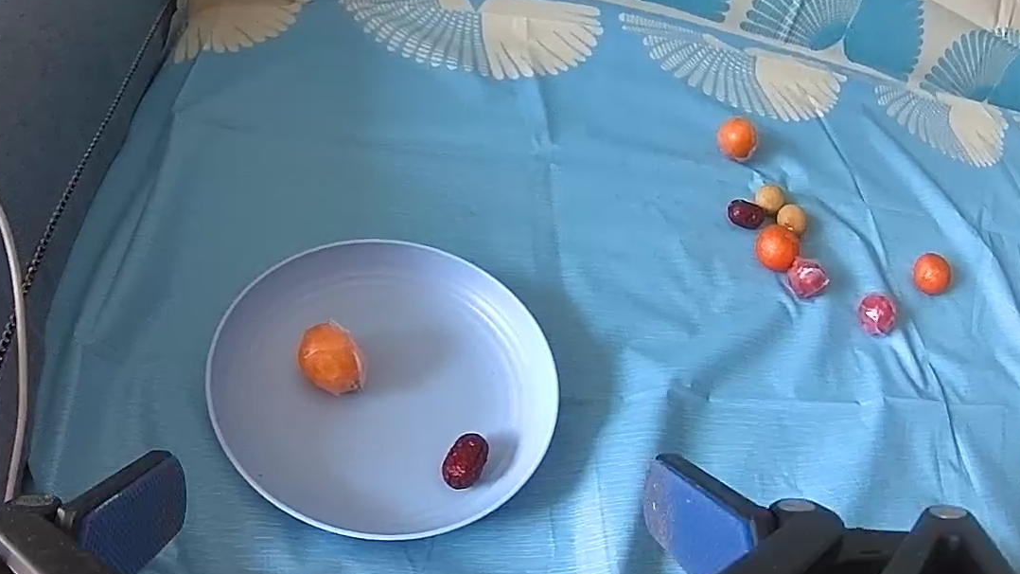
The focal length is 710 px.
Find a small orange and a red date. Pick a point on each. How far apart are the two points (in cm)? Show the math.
Small orange: pixel (931, 274), depth ≈ 49.6 cm
Red date: pixel (464, 461), depth ≈ 36.5 cm
Gap across the image ≈ 43.4 cm
Depth gap = 49.6 - 36.5 = 13.1 cm
Distance = sqrt(gap across the image^2 + depth gap^2) = sqrt(43.4^2 + 13.1^2) = 45.3 cm
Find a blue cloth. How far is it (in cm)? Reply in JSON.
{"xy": [584, 184], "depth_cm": 54.3}
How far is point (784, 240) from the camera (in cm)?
49.4
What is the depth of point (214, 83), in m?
0.57
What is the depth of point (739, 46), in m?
0.70
